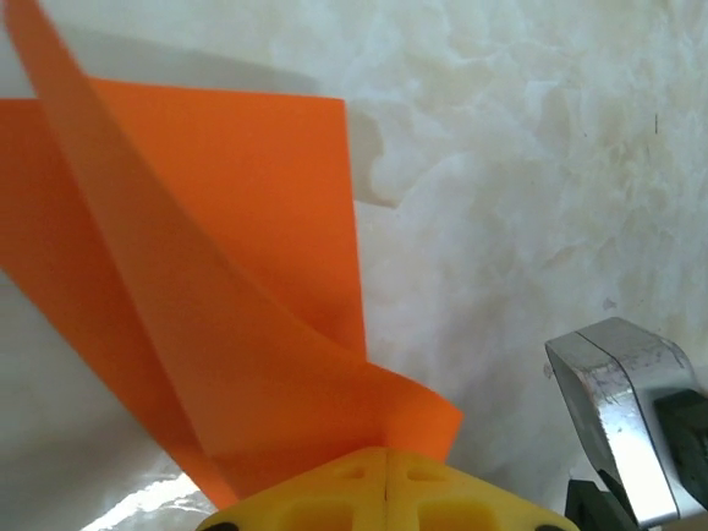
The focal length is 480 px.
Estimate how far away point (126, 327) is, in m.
0.095
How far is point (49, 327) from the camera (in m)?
0.088
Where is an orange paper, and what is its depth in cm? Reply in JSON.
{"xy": [180, 233], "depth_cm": 9.7}
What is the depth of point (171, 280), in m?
0.096
